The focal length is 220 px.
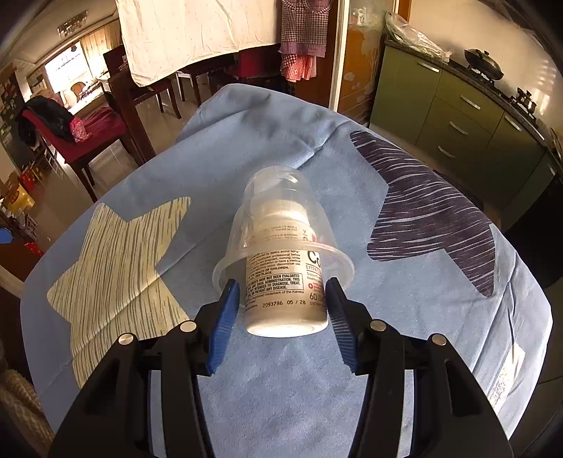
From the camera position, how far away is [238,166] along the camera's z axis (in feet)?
0.737

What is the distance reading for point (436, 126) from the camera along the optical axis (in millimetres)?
1045

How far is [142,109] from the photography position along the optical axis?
2049mm

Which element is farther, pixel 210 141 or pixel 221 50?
pixel 221 50

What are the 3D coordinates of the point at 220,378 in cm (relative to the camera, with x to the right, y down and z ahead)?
(-4.1, 9.9, 11.9)

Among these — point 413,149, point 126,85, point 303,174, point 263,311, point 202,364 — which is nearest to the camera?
point 202,364

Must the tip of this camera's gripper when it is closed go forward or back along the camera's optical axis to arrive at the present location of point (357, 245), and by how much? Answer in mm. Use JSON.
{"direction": "forward", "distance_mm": 41}

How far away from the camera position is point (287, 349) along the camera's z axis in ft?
0.429

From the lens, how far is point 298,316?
9.6cm

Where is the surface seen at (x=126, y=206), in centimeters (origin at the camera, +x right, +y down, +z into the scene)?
(-17.5, -2.9, 20.3)

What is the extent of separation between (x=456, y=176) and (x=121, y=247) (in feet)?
5.886

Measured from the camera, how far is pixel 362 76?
1005 mm

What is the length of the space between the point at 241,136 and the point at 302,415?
294mm

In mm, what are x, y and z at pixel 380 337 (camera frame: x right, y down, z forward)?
(38, 40, 69)

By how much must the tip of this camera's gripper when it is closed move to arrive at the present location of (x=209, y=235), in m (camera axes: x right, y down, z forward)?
(-0.061, -0.034, 0.050)

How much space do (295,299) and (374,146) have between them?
0.189 meters

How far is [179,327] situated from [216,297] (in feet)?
0.254

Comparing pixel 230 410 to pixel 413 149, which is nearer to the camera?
pixel 230 410

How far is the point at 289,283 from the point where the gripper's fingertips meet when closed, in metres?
0.029

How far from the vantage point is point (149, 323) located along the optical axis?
0.138 metres

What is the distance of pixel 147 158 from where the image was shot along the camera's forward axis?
127.5 centimetres

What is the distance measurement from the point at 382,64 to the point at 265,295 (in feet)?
5.302

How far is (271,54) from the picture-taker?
1.019 metres

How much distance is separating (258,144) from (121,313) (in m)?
0.230

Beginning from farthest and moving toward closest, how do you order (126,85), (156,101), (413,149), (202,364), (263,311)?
1. (156,101)
2. (413,149)
3. (126,85)
4. (263,311)
5. (202,364)

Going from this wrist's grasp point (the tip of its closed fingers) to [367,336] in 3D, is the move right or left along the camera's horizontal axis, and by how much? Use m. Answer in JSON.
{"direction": "right", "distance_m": 0.034}
